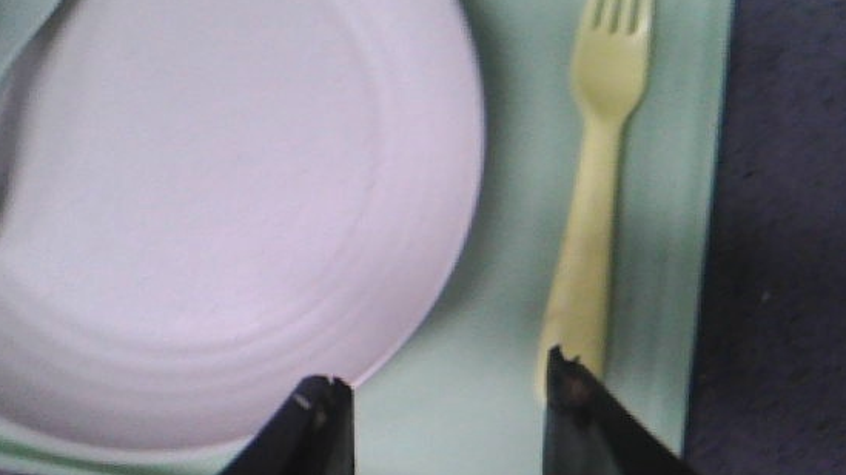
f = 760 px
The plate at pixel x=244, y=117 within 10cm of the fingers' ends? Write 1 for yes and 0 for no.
0
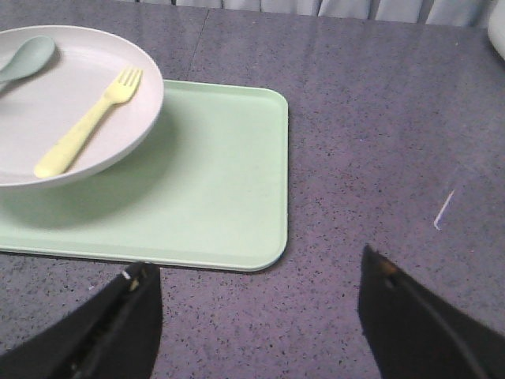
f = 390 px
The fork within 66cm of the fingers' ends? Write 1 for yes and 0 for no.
1
